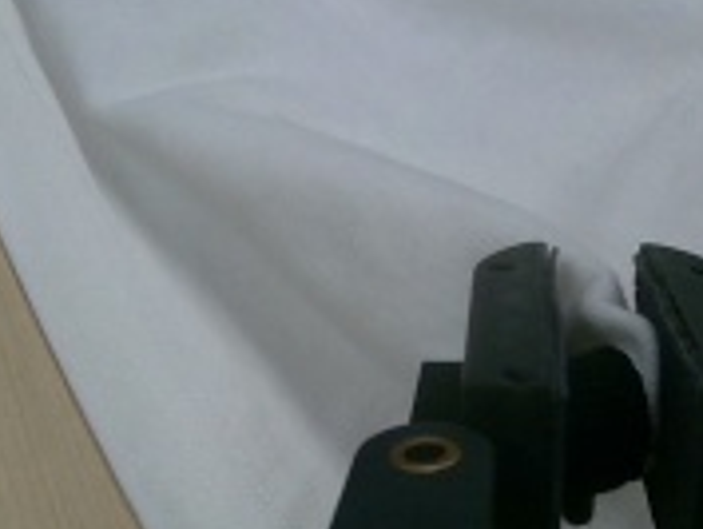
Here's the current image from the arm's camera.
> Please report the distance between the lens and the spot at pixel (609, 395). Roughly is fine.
Depth: 0.09 metres.
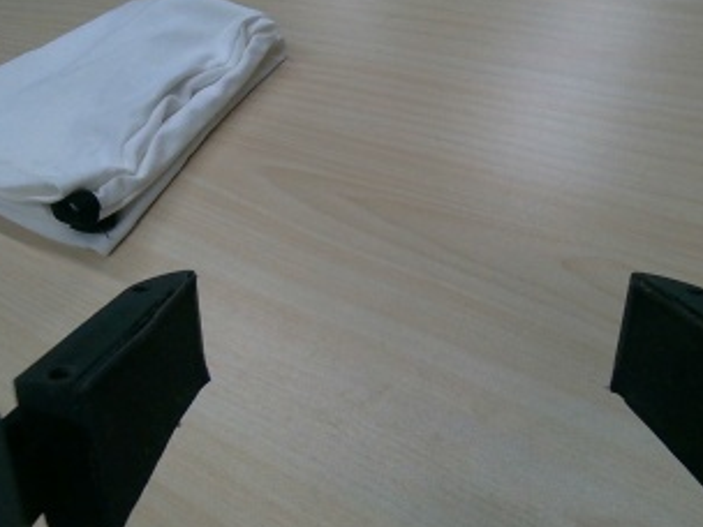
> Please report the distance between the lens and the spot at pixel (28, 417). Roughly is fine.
Depth: 0.06 metres.
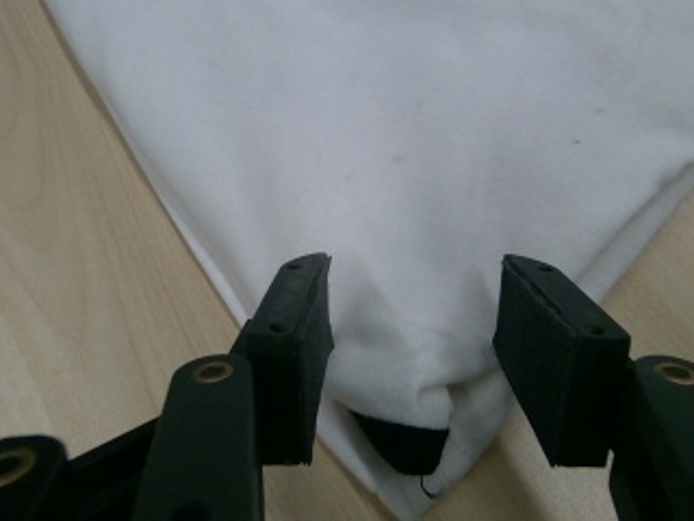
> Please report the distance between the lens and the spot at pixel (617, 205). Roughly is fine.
Depth: 0.12 metres.
